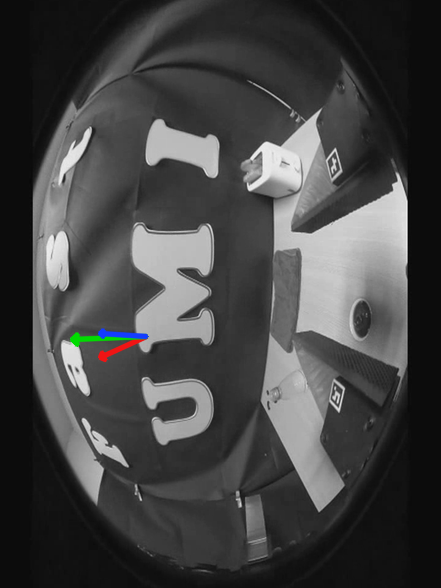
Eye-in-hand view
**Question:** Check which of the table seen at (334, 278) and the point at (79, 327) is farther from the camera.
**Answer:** the point at (79, 327)

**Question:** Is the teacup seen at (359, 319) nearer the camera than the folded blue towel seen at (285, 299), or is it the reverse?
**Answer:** the teacup

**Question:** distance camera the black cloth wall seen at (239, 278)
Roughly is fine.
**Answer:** 667 millimeters

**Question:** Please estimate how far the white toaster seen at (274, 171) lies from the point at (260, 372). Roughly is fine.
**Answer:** 747 millimeters

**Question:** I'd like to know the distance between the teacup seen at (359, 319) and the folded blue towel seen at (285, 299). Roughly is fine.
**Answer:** 350 millimeters

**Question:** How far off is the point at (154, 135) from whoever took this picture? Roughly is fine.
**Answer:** 463 millimeters

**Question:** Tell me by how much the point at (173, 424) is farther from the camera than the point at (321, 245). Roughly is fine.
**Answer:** 171 millimeters

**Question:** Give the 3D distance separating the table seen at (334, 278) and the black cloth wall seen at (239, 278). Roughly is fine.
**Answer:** 353 millimeters

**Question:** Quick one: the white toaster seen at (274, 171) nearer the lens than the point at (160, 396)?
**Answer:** yes

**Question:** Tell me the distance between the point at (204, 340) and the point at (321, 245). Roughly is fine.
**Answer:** 515 millimeters

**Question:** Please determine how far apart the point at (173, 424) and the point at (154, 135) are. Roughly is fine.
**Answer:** 1079 millimeters

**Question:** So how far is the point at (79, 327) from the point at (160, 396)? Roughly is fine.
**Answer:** 414 millimeters

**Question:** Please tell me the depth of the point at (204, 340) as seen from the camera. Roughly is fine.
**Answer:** 652 millimeters

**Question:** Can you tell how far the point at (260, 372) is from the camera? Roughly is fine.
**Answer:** 769 millimeters

